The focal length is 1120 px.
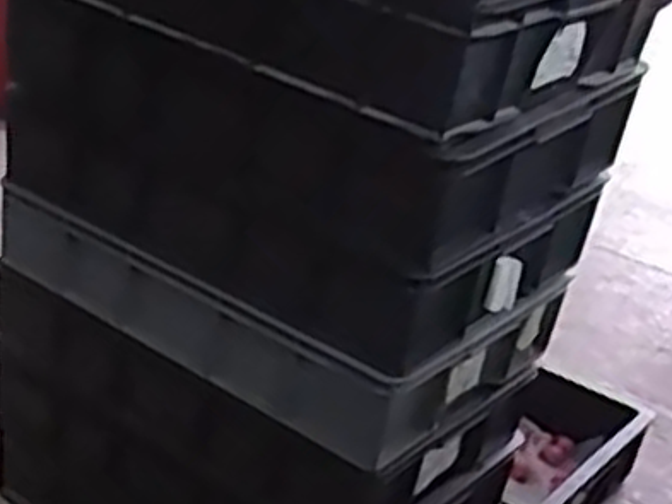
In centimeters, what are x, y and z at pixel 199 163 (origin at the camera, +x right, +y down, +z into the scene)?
(-14.8, -9.6, 121.5)

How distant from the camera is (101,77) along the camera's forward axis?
1.284m

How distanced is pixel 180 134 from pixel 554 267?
19.13 inches

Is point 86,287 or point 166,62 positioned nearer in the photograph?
point 166,62

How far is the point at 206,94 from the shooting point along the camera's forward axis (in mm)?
1186

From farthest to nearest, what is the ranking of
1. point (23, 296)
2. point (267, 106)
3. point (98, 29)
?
1. point (23, 296)
2. point (98, 29)
3. point (267, 106)

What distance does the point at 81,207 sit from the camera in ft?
4.414

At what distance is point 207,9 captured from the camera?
1.197 meters

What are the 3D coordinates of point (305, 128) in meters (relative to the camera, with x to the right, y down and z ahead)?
(-0.032, -0.117, 1.105)

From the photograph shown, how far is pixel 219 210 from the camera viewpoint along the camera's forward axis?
121.3cm

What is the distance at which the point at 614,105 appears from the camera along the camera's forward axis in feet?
4.401

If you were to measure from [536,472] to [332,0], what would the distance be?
1.120 metres

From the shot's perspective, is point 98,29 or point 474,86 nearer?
point 474,86

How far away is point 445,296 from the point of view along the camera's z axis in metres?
1.140

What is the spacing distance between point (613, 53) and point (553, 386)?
906 mm

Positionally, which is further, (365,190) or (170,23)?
(170,23)

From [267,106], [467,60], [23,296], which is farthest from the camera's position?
[23,296]

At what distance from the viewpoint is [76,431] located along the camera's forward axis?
56.48 inches

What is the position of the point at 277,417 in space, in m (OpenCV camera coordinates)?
(-0.064, 0.182, 1.227)

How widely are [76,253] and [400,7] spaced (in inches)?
21.98

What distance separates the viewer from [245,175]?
1.176 metres

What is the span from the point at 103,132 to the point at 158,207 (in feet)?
0.378

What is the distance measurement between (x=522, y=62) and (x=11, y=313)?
744mm
